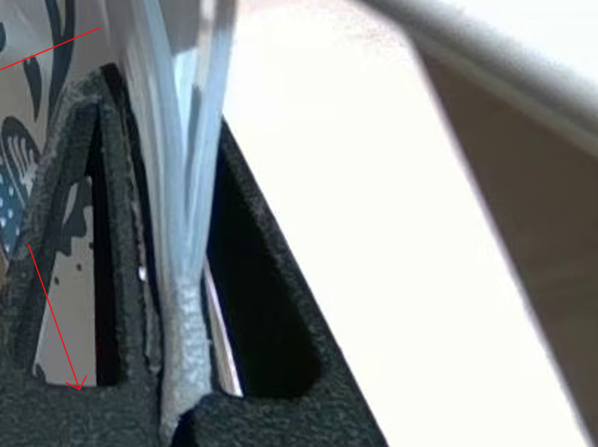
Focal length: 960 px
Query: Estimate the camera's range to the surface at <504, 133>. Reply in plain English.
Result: About 14 inches from the camera.
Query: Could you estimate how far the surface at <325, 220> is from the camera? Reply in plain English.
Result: It's about 13 inches away.
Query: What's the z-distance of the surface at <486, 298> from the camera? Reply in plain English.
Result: It's about 13 inches away.
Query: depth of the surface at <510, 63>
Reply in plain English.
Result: Roughly 3 inches from the viewpoint.
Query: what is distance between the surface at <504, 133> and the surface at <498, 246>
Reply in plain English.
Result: Just about 2 inches.
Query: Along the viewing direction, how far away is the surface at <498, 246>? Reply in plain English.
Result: I'd estimate 13 inches.
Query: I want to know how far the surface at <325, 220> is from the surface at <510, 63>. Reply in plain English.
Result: I'd say 10 inches.
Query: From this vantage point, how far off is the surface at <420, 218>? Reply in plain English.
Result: It's roughly 13 inches from the lens.
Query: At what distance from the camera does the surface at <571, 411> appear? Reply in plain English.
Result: About 13 inches.
